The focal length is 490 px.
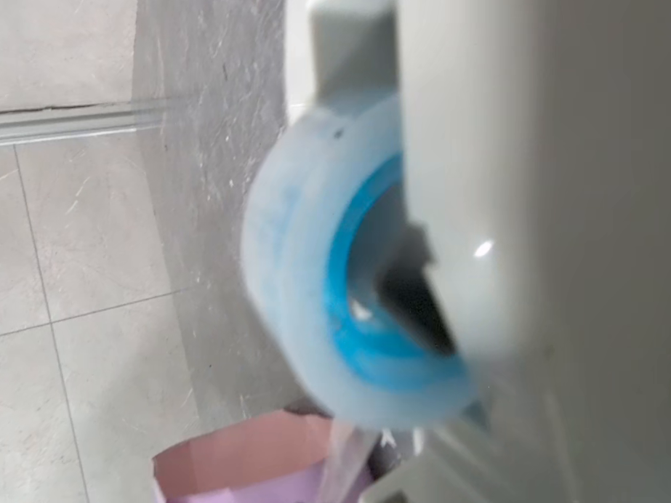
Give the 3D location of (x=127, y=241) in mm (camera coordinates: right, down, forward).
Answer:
(-342, -15, 791)

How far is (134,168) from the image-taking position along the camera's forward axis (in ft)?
2.66

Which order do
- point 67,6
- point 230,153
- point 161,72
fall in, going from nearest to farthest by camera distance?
point 230,153
point 161,72
point 67,6

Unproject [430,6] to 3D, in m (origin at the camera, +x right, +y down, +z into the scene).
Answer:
(0.010, -0.023, 0.050)

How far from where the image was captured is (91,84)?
701 millimetres

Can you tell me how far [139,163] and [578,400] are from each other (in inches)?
33.50

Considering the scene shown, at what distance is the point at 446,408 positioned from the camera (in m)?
0.07

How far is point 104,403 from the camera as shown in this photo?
751 mm

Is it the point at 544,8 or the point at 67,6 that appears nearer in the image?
the point at 544,8

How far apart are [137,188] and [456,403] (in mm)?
821

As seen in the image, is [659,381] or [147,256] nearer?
[659,381]

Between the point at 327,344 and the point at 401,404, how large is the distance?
0.02 meters

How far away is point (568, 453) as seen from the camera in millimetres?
63

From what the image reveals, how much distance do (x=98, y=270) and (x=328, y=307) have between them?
0.80m

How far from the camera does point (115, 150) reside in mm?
801

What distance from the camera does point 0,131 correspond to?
71.6 centimetres

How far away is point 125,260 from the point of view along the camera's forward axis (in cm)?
78.7
